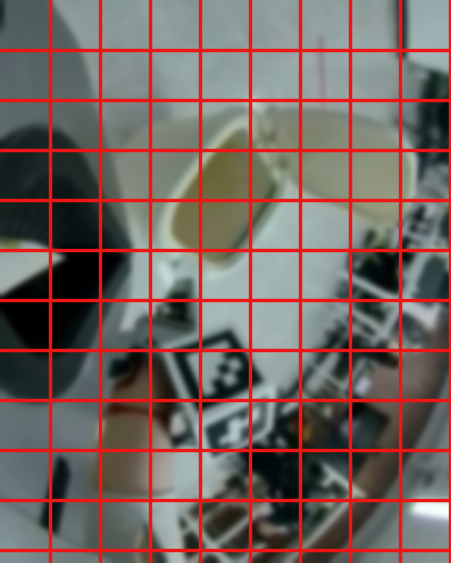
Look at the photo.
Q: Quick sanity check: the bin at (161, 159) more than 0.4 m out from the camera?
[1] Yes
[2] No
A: [2]
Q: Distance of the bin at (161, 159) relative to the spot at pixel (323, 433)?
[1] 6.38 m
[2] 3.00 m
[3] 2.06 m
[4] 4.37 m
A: [4]
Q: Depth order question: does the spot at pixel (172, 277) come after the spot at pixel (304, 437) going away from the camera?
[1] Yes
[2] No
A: [2]
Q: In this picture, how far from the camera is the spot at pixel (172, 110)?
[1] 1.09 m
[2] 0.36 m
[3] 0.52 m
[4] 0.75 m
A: [3]
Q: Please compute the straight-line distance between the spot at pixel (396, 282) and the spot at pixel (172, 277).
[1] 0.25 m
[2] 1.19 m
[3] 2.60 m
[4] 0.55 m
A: [3]
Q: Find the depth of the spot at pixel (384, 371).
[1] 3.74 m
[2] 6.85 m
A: [1]
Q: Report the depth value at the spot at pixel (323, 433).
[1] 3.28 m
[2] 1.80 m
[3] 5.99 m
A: [1]
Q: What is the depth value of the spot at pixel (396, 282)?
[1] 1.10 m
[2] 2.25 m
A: [2]
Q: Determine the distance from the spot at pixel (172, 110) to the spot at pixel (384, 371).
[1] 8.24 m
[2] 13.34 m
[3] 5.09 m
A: [3]
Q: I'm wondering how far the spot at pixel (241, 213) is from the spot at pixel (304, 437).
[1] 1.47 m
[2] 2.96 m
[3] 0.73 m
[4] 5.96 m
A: [2]
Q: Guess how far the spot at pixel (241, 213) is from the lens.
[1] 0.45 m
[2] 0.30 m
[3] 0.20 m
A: [1]
